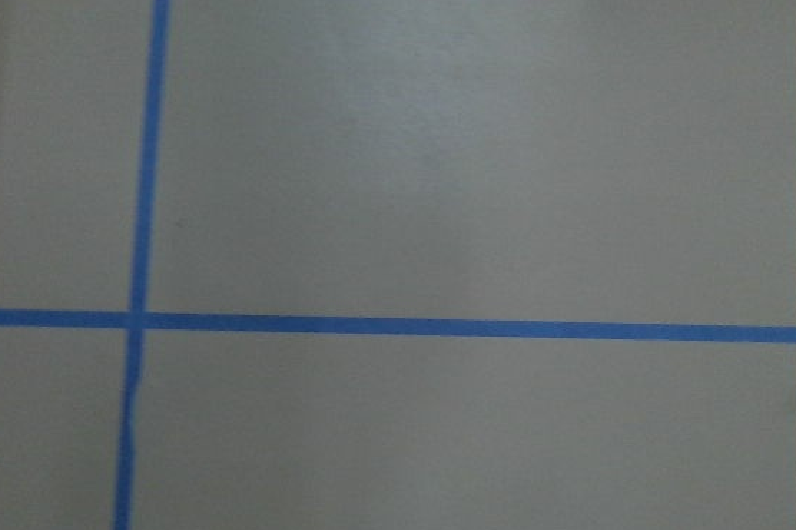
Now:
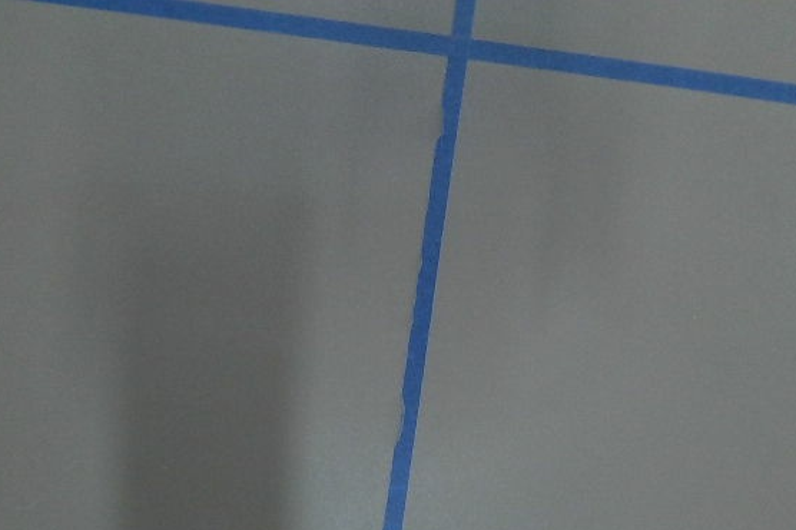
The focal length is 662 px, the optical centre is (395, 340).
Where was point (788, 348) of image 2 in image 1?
out of view
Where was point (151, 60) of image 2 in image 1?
[593, 377]
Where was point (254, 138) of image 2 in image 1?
[687, 431]
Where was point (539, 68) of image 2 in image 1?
out of view
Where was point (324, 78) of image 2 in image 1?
[738, 373]
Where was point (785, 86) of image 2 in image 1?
out of view
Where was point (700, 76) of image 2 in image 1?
out of view
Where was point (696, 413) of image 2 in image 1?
out of view
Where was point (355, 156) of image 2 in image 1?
[774, 435]
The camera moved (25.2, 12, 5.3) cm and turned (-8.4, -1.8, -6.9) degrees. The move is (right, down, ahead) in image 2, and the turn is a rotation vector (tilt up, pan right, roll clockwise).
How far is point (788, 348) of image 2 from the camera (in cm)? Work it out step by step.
In image 1: out of view, so can't triangulate
Estimated depth ≈ 34.7 cm
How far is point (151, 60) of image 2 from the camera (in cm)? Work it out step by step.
In image 1: (593, 377)
Lens distortion: small
With the camera's turn undone = (593, 377) rotated by (8.4, 1.8, 6.9) degrees = (616, 305)
Disparity in x = 616 - 151 = 465 px
Pixels from centre = 616 - 395 = 221 px
Depth = (focal length · move right - pixels from centre · move ahead) / disparity = (662 · 25.2 - 221 · 5.3) / 465 = (16682.4 - 1171.3) / 465 = 15511.1 / 465 = 33.4 cm
